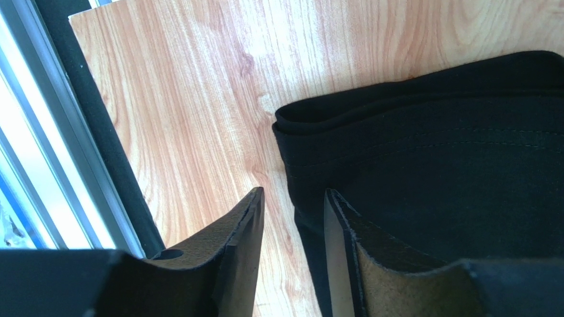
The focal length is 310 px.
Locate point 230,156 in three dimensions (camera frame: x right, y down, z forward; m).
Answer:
(-0.028, -0.001, 0.169)

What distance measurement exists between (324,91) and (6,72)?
17.9 cm

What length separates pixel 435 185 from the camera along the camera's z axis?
0.141 metres

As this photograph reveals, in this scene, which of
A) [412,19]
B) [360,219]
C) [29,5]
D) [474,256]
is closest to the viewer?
[360,219]

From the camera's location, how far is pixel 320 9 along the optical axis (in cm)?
13.2

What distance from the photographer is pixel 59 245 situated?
22.7 cm

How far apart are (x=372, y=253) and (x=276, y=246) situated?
0.117 m

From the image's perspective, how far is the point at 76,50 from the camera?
7.37 inches

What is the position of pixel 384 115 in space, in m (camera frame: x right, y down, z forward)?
(0.043, -0.018, 0.128)

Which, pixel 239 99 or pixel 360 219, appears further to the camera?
pixel 239 99

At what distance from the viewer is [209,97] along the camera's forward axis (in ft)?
0.522

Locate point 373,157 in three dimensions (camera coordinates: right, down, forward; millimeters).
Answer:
(41, -1, 139)

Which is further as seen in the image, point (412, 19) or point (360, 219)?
point (412, 19)

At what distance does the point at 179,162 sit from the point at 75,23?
8.6 centimetres

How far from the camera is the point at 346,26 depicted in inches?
5.20

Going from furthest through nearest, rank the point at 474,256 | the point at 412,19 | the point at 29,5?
the point at 29,5
the point at 474,256
the point at 412,19

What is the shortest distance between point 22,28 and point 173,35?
0.095 meters

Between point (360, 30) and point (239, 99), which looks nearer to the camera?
point (360, 30)

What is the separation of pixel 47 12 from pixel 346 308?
8.62 inches

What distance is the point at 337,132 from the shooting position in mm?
133

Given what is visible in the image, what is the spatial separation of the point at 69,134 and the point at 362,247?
0.195 meters

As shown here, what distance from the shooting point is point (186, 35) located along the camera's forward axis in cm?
15.0

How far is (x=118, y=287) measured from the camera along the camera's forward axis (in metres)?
0.035
